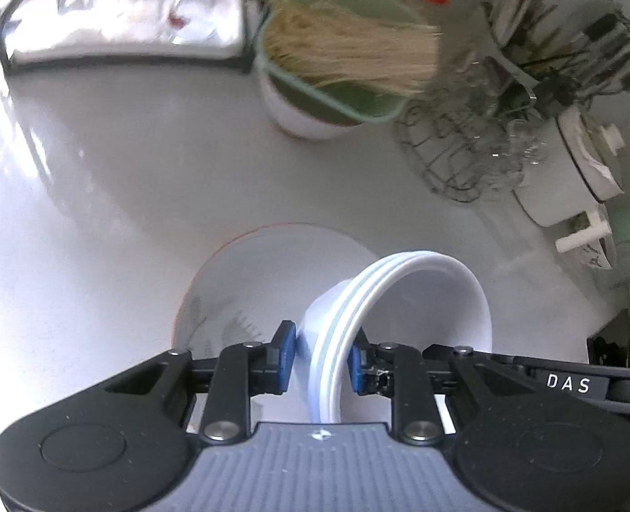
- Please report the distance between the lens and point (478, 411). No need to be exact.
- Around 6 cm.
- Between point (470, 129) and point (471, 96), which is nearer the lens?
- Point (471, 96).
- Where along the depth axis is point (560, 7), counting from the camera? No need to be exact.
- Around 30 cm.
- What's the z-distance of point (342, 129) from the camera? No need to be exact.
- Around 29 cm.
- How much is the distance from point (566, 21) to point (478, 411)? No need to be exact.
- Around 56 cm.
- Give the range difference of point (566, 21) relative to point (406, 333). No need to be exact.
- Around 11 cm.
